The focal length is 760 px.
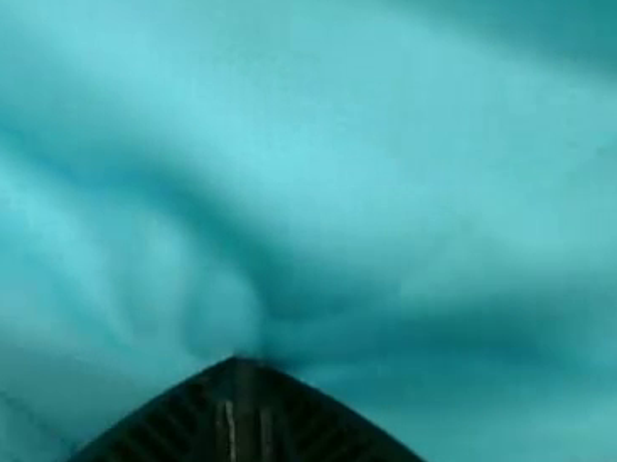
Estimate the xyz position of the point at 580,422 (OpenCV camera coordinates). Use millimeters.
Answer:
(41, 29, 116)

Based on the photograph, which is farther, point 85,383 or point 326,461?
point 85,383

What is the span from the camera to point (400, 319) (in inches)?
4.51

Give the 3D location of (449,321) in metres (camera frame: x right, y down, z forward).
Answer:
(0.021, 0.014, 0.114)

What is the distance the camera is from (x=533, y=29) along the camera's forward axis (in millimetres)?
111

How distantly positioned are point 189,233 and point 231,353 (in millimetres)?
20

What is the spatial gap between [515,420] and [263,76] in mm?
64

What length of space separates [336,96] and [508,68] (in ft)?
0.082

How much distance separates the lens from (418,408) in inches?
4.57

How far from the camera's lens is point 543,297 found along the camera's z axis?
0.113m

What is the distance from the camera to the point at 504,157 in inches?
4.40

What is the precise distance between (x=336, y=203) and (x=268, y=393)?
3.0 cm

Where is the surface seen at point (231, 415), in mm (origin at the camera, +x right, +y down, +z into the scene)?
(-11, 27, 109)

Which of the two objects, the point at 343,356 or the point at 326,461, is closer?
the point at 326,461

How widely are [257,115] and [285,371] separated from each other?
39 millimetres

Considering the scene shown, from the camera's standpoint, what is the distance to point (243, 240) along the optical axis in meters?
0.112

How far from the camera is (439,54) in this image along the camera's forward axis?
11.1cm

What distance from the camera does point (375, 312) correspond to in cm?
11.4

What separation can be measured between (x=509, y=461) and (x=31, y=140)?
8.7 cm

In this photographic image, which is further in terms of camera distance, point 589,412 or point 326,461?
point 589,412

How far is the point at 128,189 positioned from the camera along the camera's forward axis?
4.46 inches
